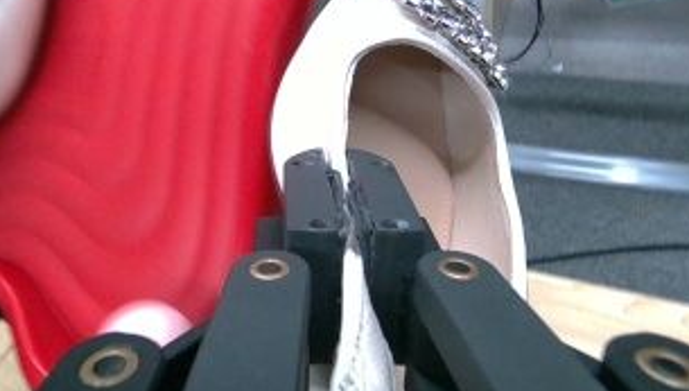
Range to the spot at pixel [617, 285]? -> Approximately 114.7 cm.
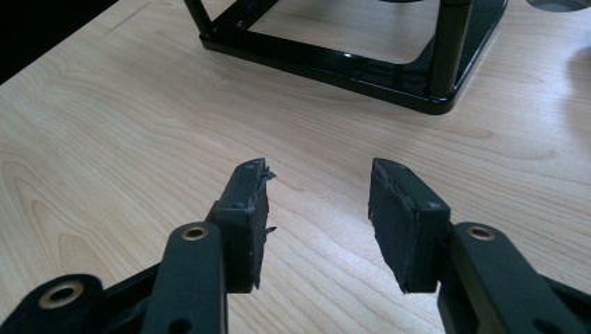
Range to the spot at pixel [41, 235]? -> Approximately 24.2 cm.
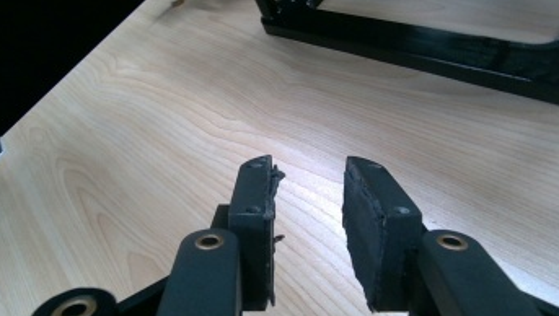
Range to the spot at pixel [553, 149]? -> Approximately 18.1 cm.
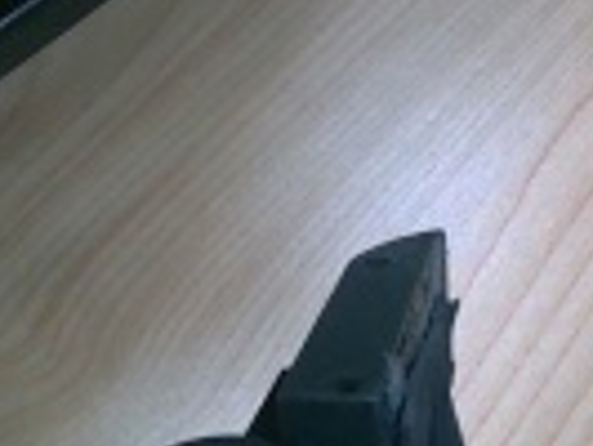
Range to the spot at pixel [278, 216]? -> Approximately 20.9 cm.
